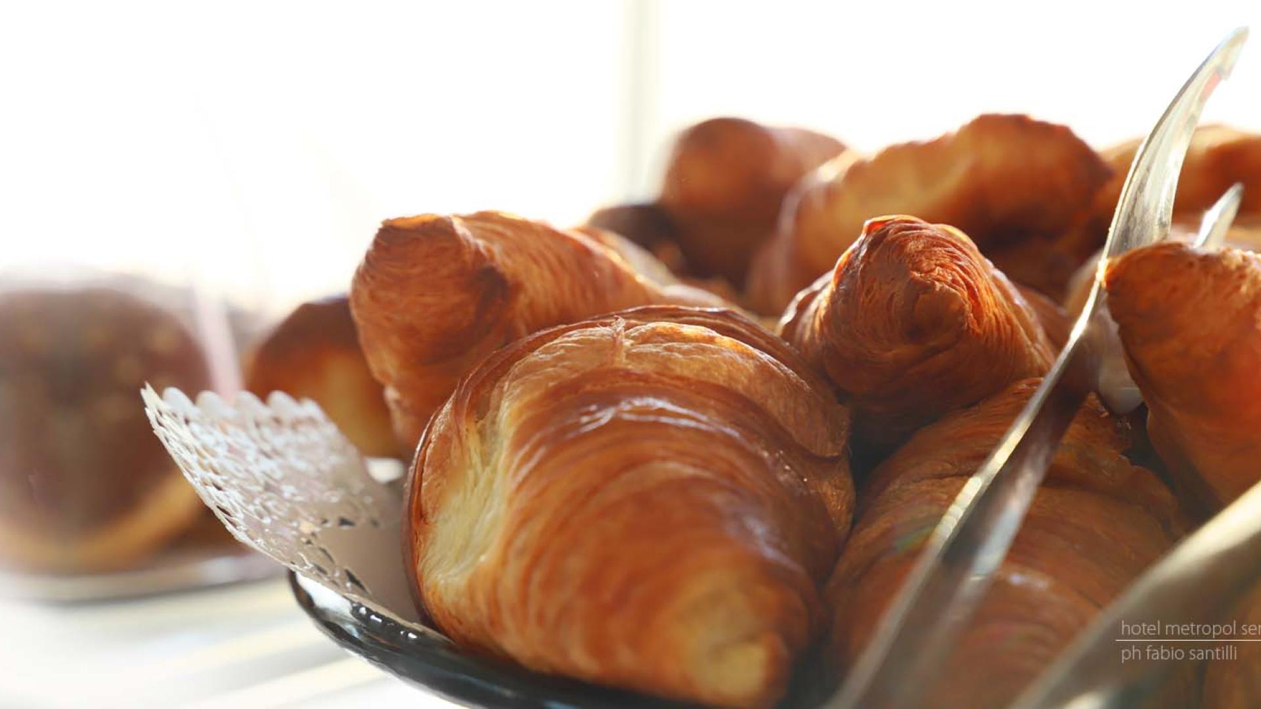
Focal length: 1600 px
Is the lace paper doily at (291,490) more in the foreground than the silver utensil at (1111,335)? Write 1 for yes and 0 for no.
0

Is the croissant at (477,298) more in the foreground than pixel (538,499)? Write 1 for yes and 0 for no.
0

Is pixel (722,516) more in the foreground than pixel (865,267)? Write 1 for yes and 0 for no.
1

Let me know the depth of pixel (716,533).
The depth is 273 mm.

